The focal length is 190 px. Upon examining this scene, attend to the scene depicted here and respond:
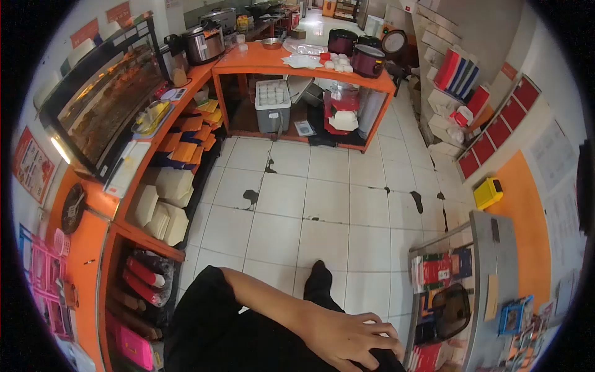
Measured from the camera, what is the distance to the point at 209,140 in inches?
62.20

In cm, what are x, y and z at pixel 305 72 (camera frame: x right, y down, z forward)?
(2.7, -86.3, 124.3)

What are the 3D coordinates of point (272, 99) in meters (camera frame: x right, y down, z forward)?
(-0.306, -0.919, 1.827)

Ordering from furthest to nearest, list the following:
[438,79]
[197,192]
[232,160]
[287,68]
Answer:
[438,79] > [232,160] > [197,192] > [287,68]

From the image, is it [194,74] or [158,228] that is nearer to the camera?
[158,228]

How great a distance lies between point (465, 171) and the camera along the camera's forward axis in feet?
6.589

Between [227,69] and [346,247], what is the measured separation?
176.6cm

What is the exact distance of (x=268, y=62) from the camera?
4.109ft

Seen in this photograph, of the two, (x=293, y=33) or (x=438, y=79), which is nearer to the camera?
(x=438, y=79)

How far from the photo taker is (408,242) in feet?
5.031

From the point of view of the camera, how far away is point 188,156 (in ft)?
4.168

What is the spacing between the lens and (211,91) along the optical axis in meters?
1.426

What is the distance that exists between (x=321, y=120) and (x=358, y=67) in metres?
0.807

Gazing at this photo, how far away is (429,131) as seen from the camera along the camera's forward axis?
2227 millimetres

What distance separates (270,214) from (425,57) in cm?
321.3

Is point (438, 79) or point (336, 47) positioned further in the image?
point (438, 79)

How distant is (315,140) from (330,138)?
6.57 inches

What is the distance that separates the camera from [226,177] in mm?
1727

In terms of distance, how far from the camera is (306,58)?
1288 millimetres

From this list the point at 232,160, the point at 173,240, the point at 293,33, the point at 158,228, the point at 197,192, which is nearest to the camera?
the point at 158,228

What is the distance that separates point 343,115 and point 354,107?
14.5 centimetres

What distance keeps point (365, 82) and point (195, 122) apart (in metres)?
1.434

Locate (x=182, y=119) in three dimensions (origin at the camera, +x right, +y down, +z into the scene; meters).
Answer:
(-0.946, -0.538, 1.221)
